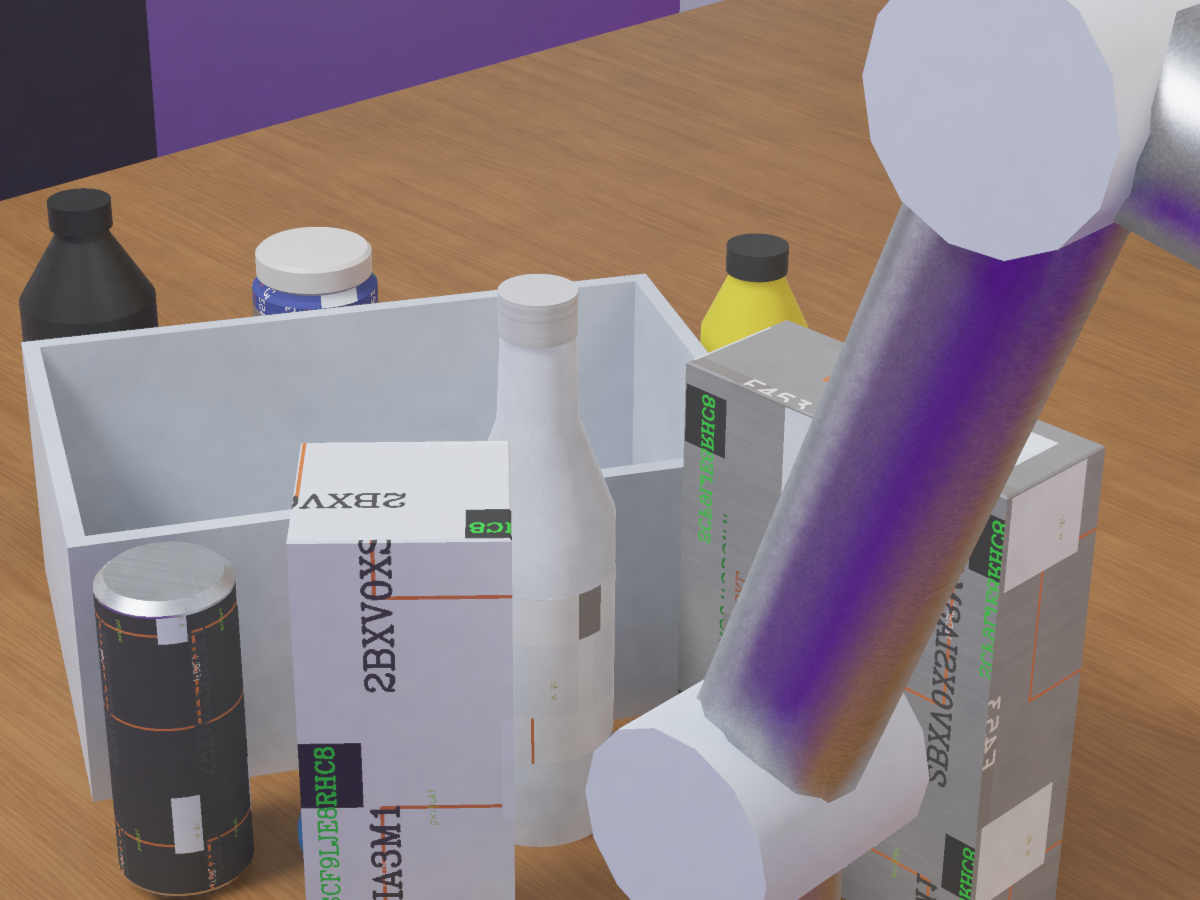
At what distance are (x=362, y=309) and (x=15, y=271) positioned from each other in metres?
0.421

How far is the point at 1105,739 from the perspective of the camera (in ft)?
3.581

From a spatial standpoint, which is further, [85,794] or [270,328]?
[270,328]

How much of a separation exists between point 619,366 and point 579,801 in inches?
11.65

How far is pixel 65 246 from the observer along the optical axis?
3.925ft

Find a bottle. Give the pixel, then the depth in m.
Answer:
(554, 562), 0.960 m

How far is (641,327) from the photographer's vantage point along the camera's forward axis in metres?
1.228

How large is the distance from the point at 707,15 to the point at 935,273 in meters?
1.421

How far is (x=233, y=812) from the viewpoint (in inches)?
38.51

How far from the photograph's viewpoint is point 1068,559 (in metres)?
0.904

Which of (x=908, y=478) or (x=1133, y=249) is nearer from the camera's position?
(x=908, y=478)

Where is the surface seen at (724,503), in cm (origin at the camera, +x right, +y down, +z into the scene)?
(4.7, 2.0, 96.6)

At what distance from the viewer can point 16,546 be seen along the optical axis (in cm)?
123.5

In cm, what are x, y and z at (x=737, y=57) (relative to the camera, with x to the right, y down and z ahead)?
(10.4, -29.7, 191.5)

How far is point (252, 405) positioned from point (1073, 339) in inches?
24.87

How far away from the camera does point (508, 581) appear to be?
0.832 m

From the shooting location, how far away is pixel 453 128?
1.770 meters

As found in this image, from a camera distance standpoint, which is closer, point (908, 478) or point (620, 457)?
point (908, 478)
